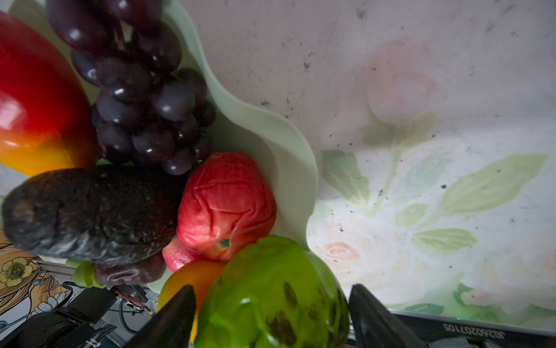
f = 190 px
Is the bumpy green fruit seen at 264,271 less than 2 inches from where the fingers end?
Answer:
yes
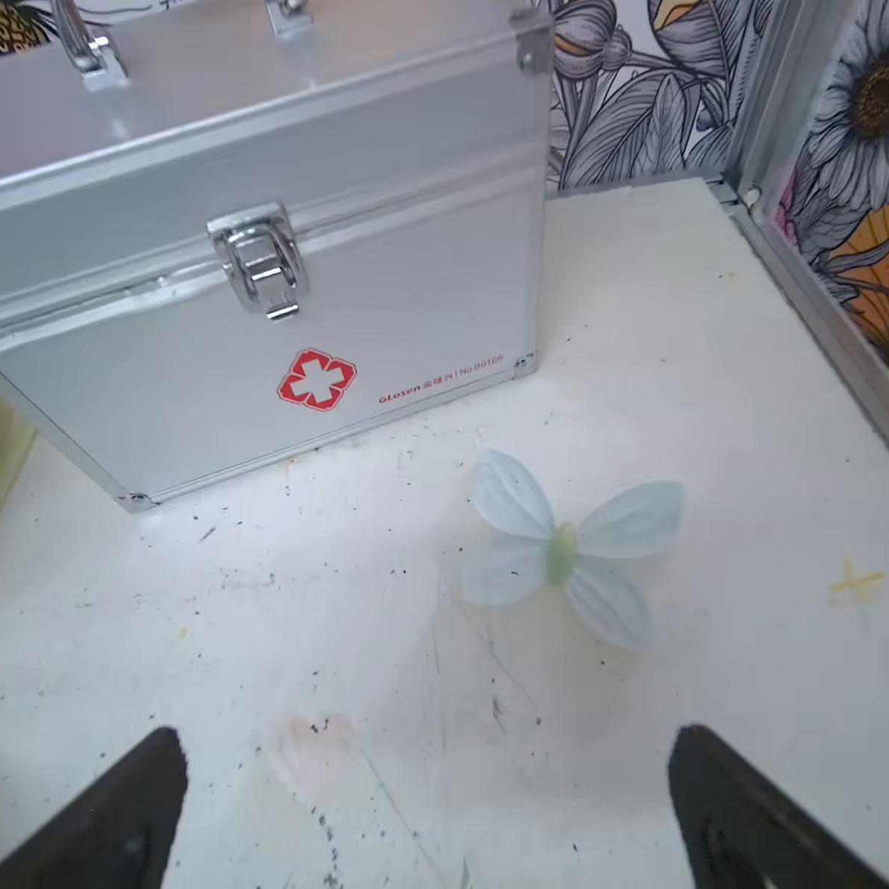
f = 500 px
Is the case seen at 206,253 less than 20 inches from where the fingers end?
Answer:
yes
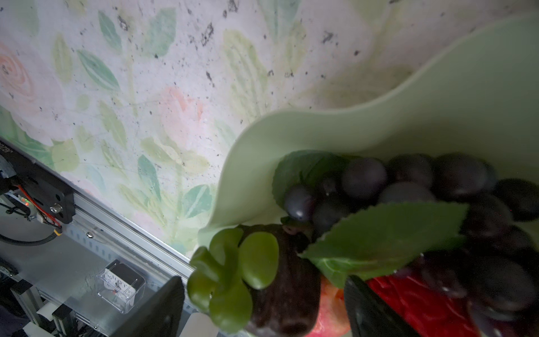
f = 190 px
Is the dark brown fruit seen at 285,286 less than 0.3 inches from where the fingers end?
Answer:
no
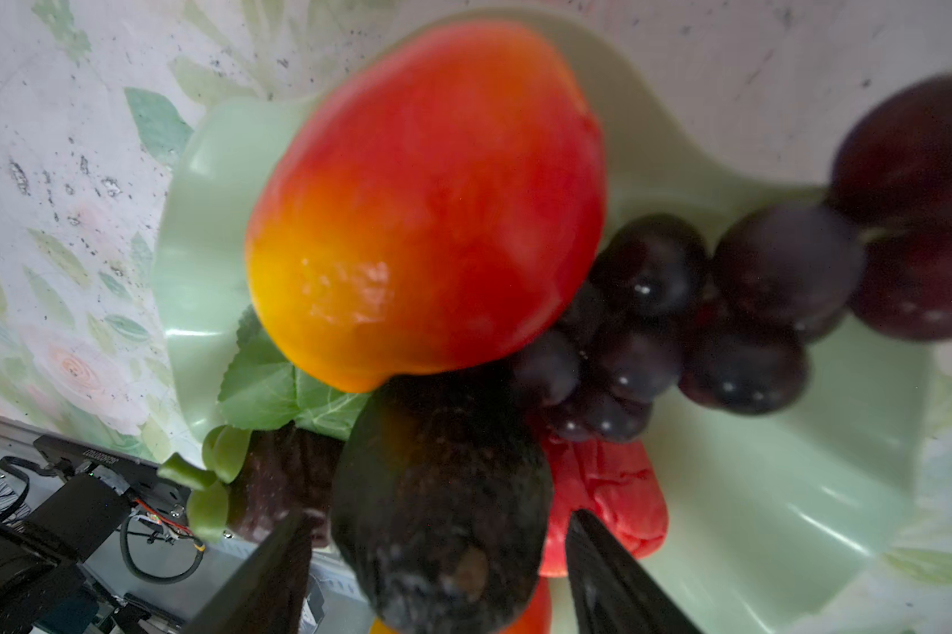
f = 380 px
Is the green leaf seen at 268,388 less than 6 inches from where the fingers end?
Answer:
yes
